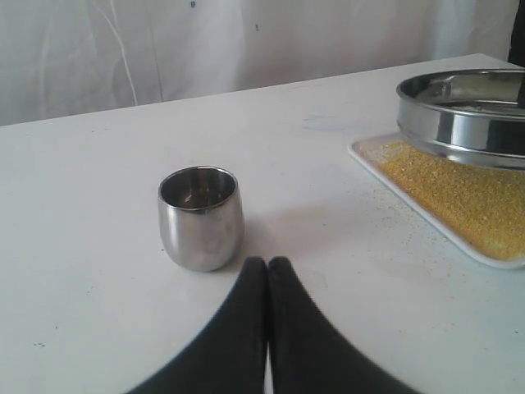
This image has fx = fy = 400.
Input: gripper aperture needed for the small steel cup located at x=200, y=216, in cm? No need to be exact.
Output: 7
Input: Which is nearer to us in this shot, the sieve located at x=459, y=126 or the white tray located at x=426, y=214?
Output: sieve
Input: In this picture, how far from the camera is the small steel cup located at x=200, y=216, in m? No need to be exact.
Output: 0.31
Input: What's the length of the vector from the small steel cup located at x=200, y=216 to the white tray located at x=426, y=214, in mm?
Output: 240
